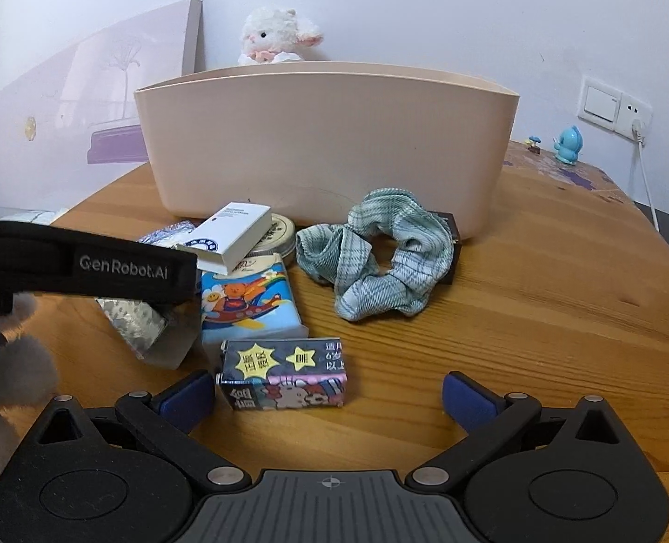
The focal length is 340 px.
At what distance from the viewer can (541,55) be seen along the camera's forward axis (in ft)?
1.506

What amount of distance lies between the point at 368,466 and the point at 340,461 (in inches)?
0.45

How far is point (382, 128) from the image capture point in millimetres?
194

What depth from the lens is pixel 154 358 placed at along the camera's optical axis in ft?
0.480

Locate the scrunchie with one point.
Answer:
(379,257)

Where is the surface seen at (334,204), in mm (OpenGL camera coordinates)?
(0, 46, -235)

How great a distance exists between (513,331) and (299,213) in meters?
0.162

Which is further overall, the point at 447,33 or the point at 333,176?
the point at 447,33

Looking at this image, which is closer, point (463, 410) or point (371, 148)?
point (463, 410)

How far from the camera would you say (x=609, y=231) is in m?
0.303

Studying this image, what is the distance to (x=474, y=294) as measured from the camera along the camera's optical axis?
209 mm

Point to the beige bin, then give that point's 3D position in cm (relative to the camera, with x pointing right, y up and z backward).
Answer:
[328,145], at (-0.3, 7.8, -20.6)

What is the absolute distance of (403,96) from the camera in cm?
18.0

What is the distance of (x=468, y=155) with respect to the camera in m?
0.200

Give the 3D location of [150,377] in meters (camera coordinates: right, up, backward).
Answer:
(-0.093, -0.052, -0.152)

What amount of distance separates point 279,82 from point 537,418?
203 millimetres

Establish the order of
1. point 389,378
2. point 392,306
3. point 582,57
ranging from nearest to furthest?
point 389,378 → point 392,306 → point 582,57

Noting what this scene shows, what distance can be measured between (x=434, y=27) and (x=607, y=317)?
1.863 feet

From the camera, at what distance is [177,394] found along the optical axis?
3.82 inches
